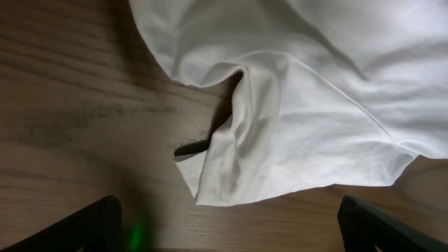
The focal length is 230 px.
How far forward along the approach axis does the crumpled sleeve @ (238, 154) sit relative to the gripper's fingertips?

About 6.3 cm along the axis.

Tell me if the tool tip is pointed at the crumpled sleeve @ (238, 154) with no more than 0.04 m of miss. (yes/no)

yes

